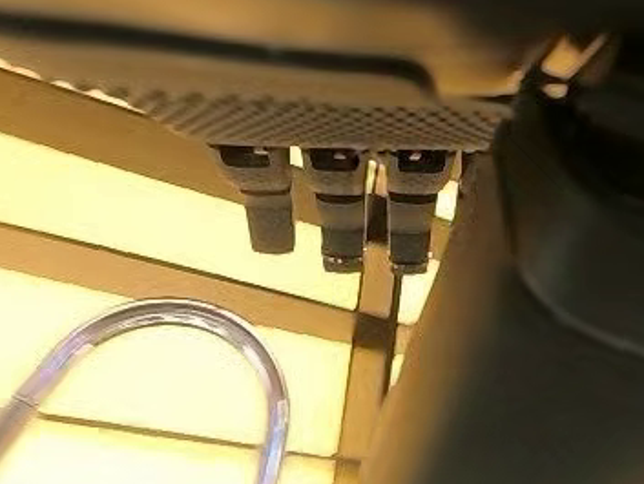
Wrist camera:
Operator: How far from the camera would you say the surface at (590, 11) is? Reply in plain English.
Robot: From the lens, the surface at (590, 11) is about 4.7 cm away.
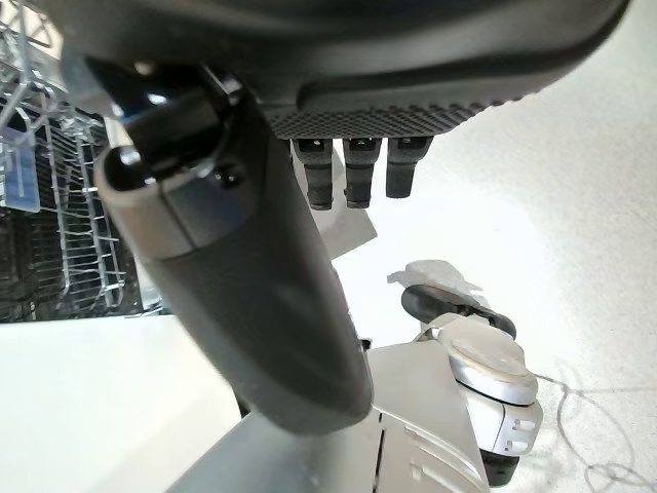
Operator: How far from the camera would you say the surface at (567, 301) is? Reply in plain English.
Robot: From the lens, the surface at (567, 301) is about 56.6 cm away.
